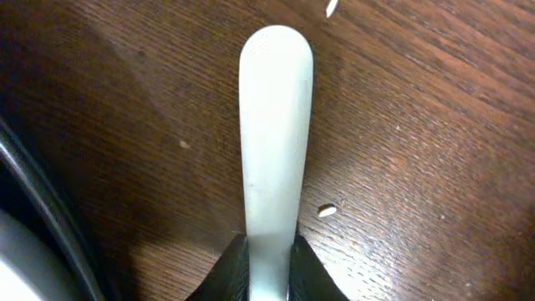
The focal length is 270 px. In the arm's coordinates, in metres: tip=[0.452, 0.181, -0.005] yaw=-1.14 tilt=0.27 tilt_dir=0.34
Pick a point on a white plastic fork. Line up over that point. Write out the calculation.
White plastic fork: pixel (276, 125)
Going straight down, the gripper lands at: (264, 249)
Offset right in the picture ≈ 0.003 m
Offset up in the picture ≈ 0.044 m
Picture right, in the arm's axes = (cos(yaw), sin(yaw)) = (cos(-1.14), sin(-1.14)) = (0.418, -0.909)
Picture up, in the arm's axes = (-sin(yaw), cos(yaw)) = (0.909, 0.418)
Move = offset right × picture right + offset up × picture up = 0.003 × (0.418, -0.909) + 0.044 × (0.909, 0.418) = (0.041, 0.016) m
New position = tip + move = (0.452, 0.181) + (0.041, 0.016) = (0.493, 0.197) m
Distance to move = √(0.041² + 0.016²) = 0.044 m
Already lined up (within 0.02 m)? 0.044 ≥ 0.02, so no
